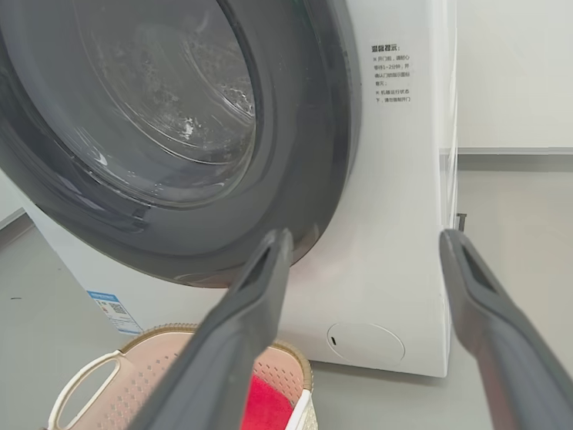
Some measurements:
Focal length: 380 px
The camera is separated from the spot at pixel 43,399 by 28.0 in.
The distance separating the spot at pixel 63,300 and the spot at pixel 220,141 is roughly 29.5 in.
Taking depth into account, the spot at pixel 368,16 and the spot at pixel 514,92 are 28.2 in apart.
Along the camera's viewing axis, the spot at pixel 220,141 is 17.1 in out.
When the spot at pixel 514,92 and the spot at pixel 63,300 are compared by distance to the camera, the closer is the spot at pixel 514,92.
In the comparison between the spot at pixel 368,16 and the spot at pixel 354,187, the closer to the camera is the spot at pixel 368,16.
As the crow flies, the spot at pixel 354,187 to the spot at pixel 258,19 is 6.6 in.
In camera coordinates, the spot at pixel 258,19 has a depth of 11.4 in.
